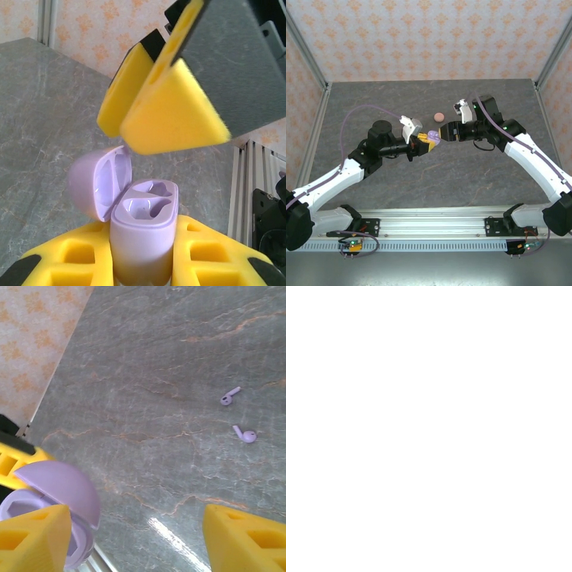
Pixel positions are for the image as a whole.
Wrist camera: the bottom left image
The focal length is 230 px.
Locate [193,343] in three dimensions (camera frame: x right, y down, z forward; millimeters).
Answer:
(85, -145, 395)

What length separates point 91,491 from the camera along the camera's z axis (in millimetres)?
114

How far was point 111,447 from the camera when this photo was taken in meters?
0.45

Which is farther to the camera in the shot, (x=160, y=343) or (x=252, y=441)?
(x=160, y=343)

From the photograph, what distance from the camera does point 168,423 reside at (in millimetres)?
385

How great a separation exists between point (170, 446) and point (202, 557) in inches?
6.32

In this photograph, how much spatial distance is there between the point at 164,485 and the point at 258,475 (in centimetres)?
13.5

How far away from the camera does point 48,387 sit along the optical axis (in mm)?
638

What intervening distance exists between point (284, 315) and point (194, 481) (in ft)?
0.85

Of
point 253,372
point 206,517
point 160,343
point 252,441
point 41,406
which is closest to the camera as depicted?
point 206,517

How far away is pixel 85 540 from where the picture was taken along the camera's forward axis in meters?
0.10

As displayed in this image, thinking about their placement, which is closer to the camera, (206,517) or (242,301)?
(206,517)

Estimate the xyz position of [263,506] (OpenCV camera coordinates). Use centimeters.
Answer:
(14.4, 9.3, 28.1)

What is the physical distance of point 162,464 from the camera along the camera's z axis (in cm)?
37.3

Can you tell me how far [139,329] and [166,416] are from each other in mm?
211

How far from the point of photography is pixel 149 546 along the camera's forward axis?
35.2cm

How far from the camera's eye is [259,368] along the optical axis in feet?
1.05
